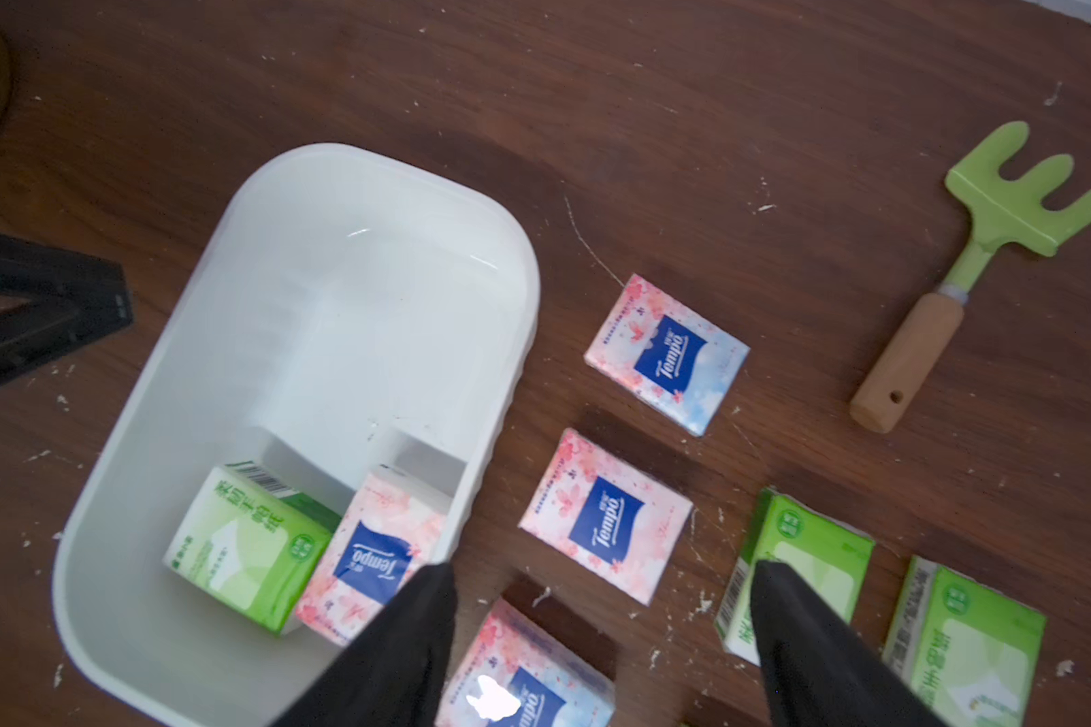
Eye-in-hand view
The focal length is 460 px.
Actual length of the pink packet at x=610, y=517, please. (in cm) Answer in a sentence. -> Taking its longest dimension, the pink packet at x=610, y=517 measures about 7.3 centimeters.
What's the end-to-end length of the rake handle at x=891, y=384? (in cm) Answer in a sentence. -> The actual length of the rake handle at x=891, y=384 is close to 8.5 centimeters.
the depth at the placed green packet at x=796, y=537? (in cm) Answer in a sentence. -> The placed green packet at x=796, y=537 appears at a camera distance of 22.7 centimeters.
